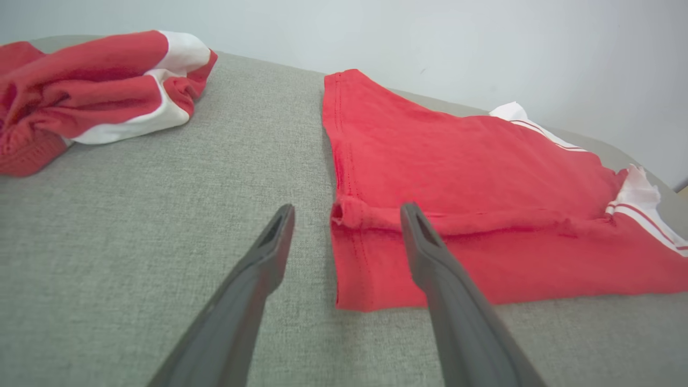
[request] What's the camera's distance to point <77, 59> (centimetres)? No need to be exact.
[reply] Maybe 14 cm.
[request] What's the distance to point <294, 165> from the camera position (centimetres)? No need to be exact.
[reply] About 20 cm.
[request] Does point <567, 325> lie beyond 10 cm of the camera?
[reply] yes
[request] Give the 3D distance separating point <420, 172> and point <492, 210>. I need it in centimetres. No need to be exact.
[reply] About 7 cm apart.
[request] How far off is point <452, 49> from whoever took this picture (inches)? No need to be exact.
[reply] Looks like 21 in.
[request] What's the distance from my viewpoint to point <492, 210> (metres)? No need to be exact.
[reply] Around 0.22 m.
